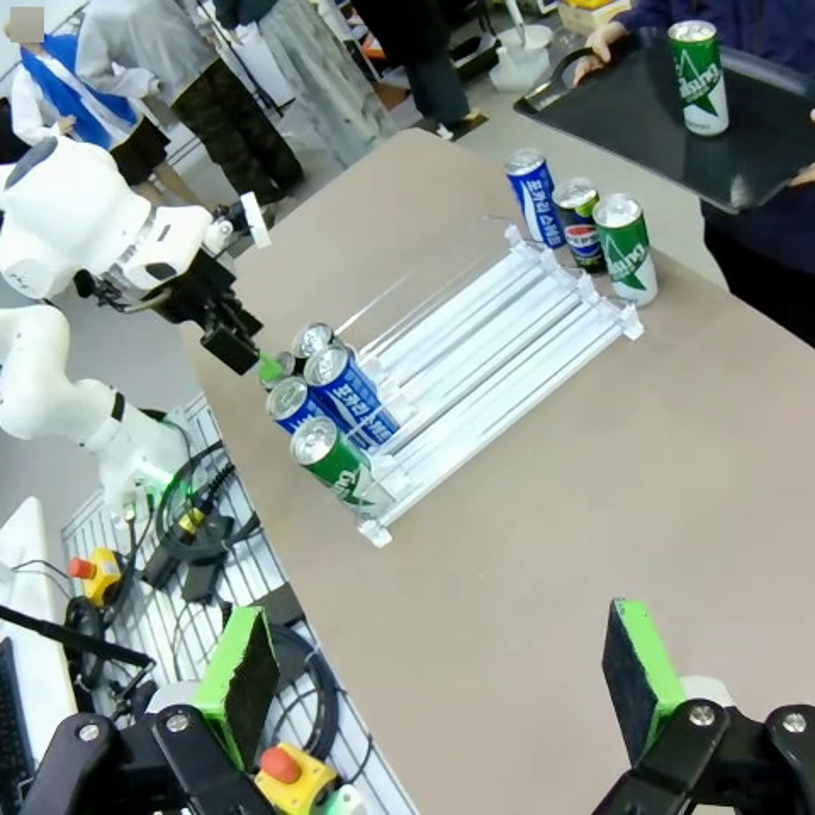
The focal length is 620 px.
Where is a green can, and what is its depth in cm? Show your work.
Position in the image: (321, 449)
Edges: (324, 483), (359, 450)
Apparent span = √((359 - 324)² + (483 - 450)²) = 48 px
True span ≈ 4.6 cm
Distance from the camera = focal length × true span / apparent span = 620 × 4.6 / 48 = 59.4 cm
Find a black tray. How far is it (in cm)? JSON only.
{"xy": [623, 109], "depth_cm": 62.7}
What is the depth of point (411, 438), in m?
0.705
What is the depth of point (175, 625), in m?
0.904
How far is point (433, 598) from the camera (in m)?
0.599
